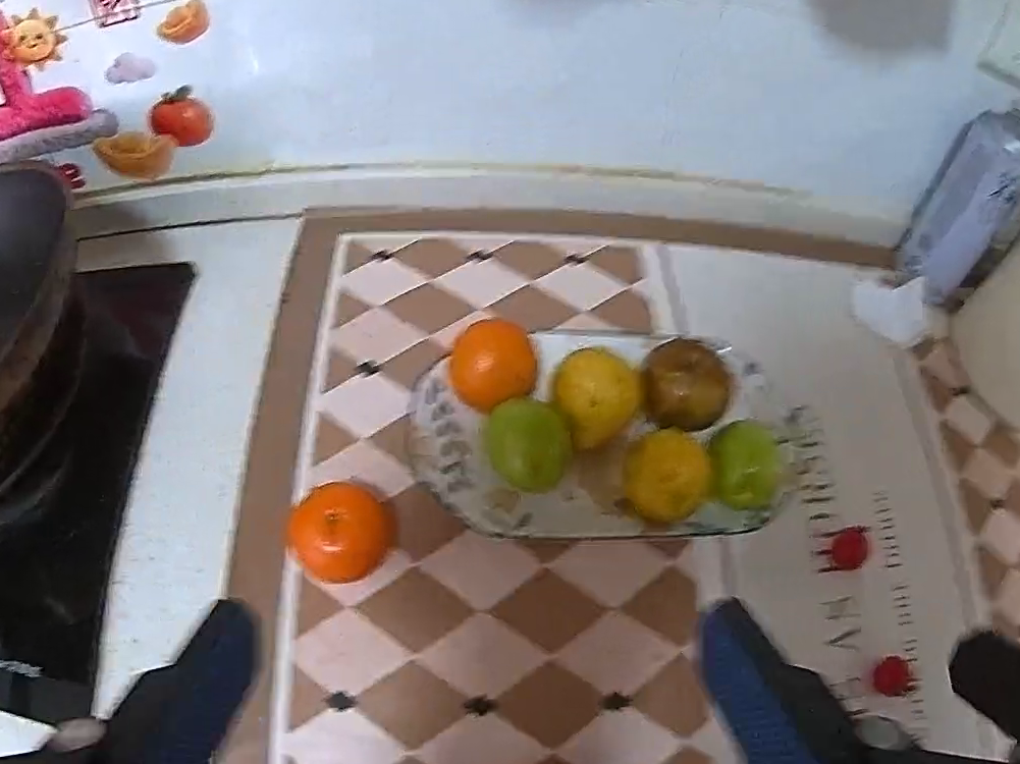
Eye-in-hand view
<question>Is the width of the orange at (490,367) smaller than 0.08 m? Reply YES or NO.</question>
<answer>YES</answer>
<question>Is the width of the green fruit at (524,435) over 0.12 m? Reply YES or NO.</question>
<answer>NO</answer>
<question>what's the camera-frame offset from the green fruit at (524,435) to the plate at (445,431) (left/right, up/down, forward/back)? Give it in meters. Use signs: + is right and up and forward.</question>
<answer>[-0.05, +0.00, +0.05]</answer>
